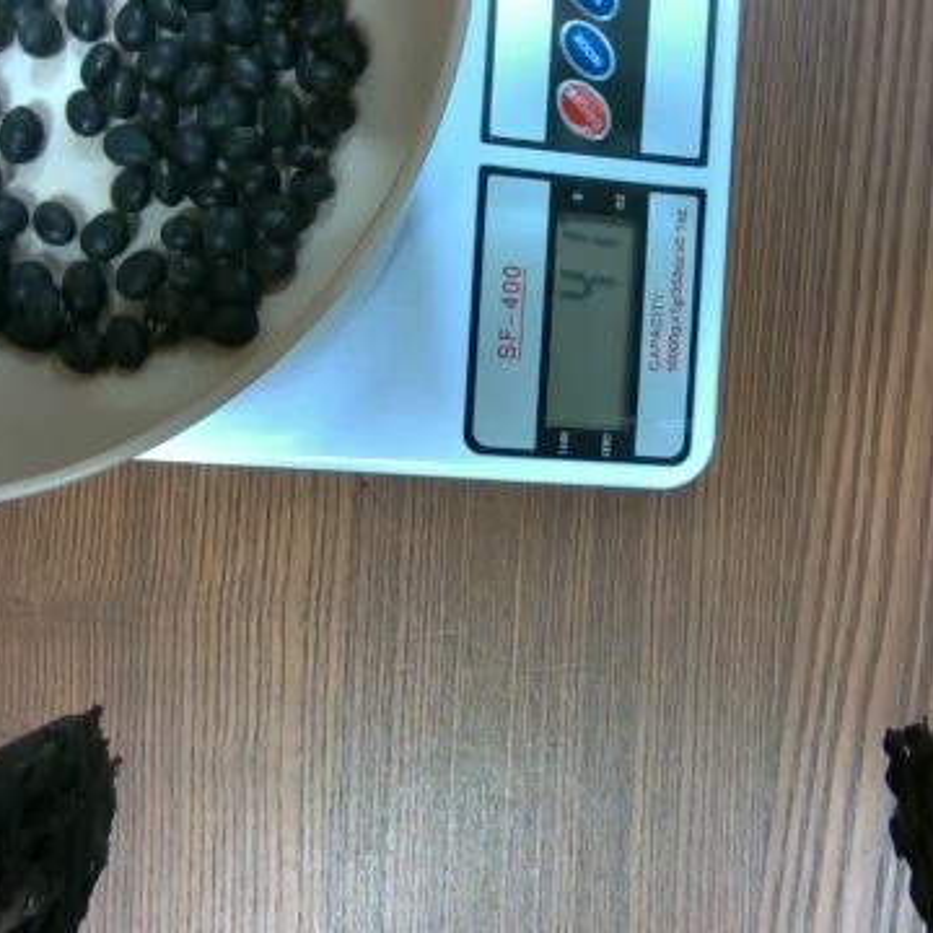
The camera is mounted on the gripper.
Query: The display located at (587, 405) width? I need it in centimetres. Tell me briefly.
Result: Just about 1.9 cm.
Query: Sanity check: how long is the display located at (587, 405) really? I need it in centimetres. Answer in a sentence.
Result: I'd say 5.1 cm.
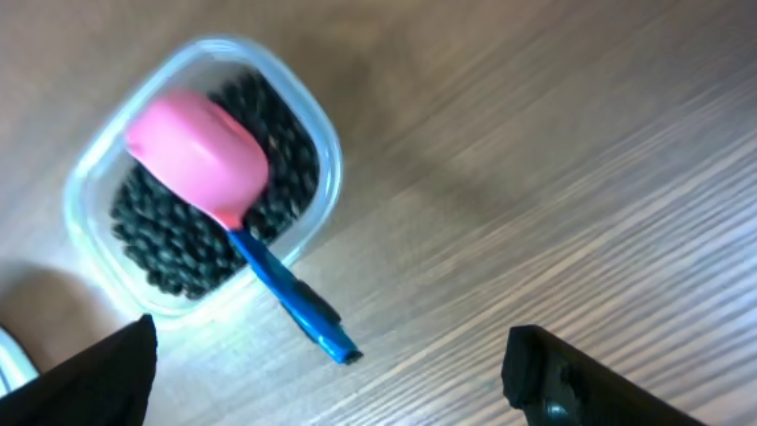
Query: The pink scoop located at (189, 143) width? I need it in centimetres. Tell me briefly.
Result: Just about 6.8 cm.
